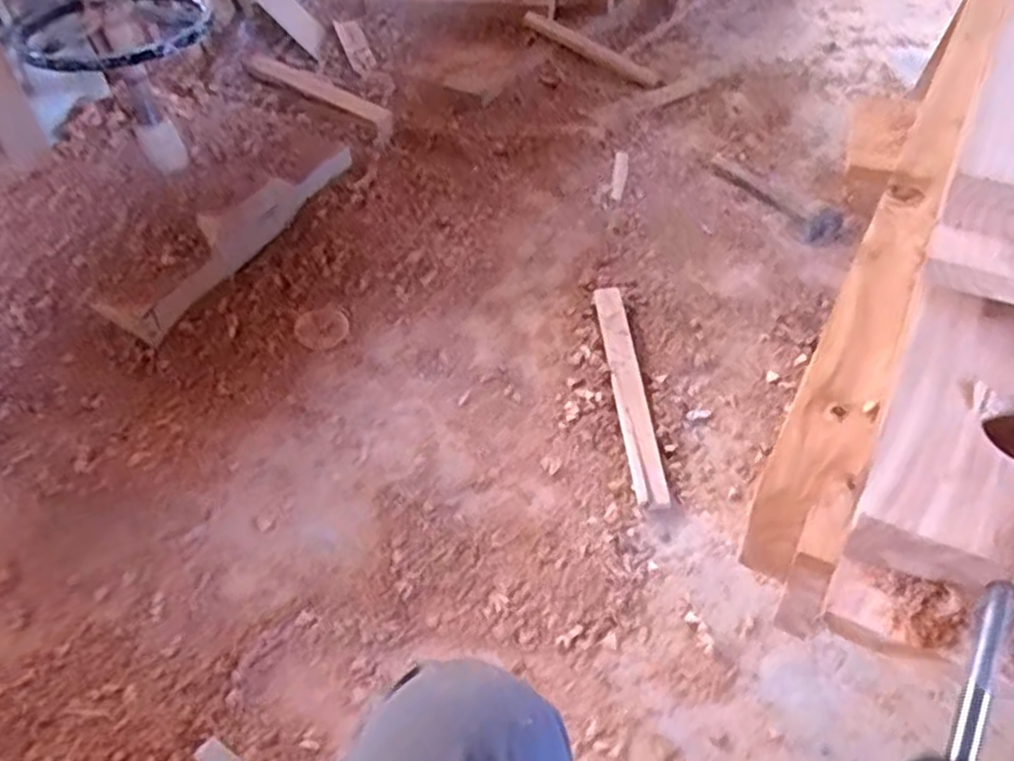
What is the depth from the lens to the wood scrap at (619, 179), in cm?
172.3
